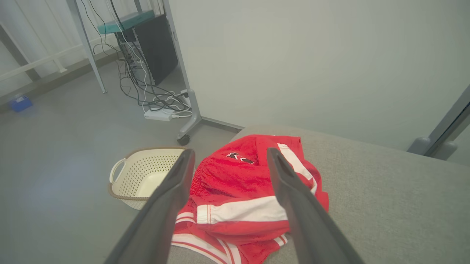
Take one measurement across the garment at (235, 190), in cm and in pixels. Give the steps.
True size ~ 16.4 cm
Edges: (208, 157), (280, 246)
Apparent size = sqrt((280 - 208)**2 + (246 - 157)**2) = 114 px
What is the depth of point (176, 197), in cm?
7.6
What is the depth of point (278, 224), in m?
0.219
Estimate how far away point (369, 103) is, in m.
0.565
